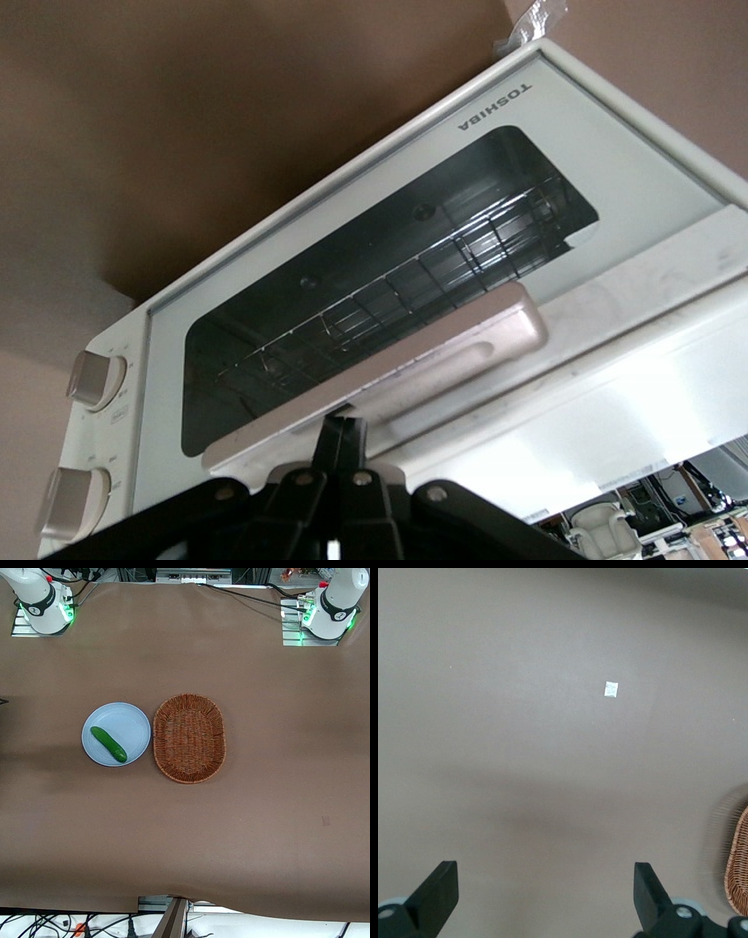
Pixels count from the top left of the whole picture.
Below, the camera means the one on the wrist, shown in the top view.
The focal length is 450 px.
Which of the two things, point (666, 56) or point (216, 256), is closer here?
point (216, 256)

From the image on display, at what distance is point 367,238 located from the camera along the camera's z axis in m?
0.246

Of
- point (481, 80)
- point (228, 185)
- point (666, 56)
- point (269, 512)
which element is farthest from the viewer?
point (666, 56)

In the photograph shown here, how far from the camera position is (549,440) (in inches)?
6.96

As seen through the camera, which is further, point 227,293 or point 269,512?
point 227,293

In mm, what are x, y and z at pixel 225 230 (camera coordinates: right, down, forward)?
(-110, -36, 321)

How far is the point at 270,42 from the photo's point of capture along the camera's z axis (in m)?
0.239

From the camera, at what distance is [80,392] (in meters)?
0.265

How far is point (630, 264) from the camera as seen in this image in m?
0.157

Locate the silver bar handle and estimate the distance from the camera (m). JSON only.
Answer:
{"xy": [444, 356], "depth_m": 0.147}

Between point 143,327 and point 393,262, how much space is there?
0.177 m

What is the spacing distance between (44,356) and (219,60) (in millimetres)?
288

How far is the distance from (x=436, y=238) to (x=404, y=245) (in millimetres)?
18

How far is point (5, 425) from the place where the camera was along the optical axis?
1.359ft

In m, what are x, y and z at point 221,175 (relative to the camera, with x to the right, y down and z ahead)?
(-0.101, -0.068, 0.289)

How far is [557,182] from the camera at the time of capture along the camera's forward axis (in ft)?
0.638

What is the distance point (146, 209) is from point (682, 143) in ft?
0.964

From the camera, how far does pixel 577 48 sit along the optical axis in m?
0.292
